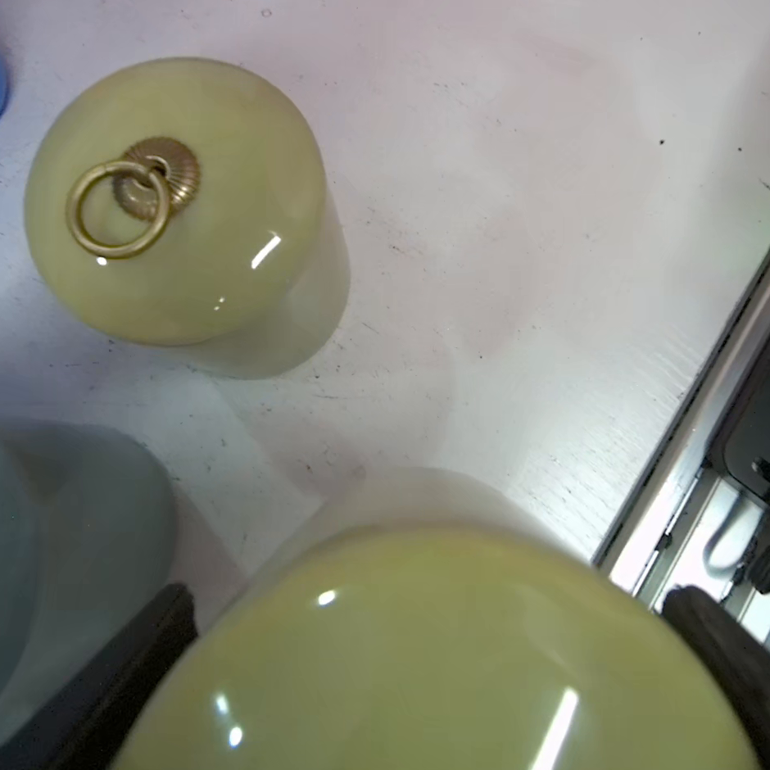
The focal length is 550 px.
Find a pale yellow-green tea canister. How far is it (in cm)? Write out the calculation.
Location: (180, 218)
Opposite edges: (150, 344), (247, 71)
Span in the image = √((247 - 150)² + (344 - 71)²) = 290 px
Real span ≈ 7.5 cm
Depth = focal length × real span / span in the image = 550 × 7.5 / 290 = 14.2 cm
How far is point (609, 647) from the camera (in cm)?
6.3
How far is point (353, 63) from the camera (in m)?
0.26
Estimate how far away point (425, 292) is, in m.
0.23
